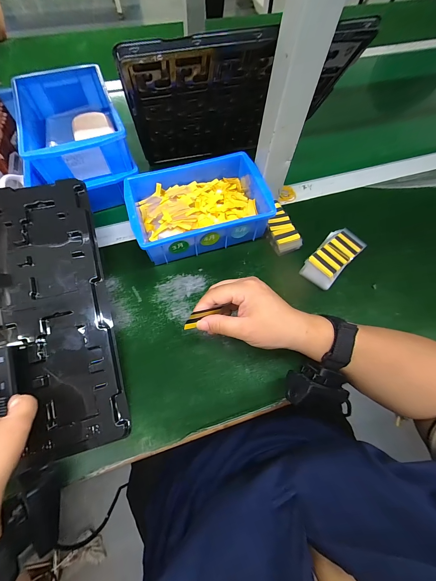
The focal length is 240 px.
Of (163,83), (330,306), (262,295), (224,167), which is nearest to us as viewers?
(262,295)

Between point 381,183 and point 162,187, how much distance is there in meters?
0.40

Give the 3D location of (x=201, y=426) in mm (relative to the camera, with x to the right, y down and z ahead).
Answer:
(-20, 158, 284)

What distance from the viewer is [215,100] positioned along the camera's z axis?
33.4cm

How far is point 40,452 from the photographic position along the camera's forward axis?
250mm

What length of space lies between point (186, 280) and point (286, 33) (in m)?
0.29

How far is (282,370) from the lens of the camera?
1.005 ft

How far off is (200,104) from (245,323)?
0.31 meters

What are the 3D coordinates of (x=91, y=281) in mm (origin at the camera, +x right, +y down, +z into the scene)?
(-155, -10, 299)

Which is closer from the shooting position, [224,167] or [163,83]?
[163,83]

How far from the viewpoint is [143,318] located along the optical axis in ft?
1.10

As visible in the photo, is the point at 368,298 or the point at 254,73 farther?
the point at 368,298

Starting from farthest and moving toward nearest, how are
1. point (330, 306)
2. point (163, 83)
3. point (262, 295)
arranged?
point (330, 306) → point (163, 83) → point (262, 295)

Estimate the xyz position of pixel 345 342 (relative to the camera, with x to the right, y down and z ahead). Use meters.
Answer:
(0.127, 0.052, 0.243)

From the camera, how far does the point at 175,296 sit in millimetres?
351

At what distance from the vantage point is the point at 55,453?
0.826ft

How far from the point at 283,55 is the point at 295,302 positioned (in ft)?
0.93

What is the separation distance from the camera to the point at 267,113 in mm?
309

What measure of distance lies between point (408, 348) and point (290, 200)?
11.59 inches

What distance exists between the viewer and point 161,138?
0.41m

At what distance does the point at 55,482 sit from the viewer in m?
0.24

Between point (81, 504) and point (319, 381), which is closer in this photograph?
point (319, 381)

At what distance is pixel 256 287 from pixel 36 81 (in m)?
0.48
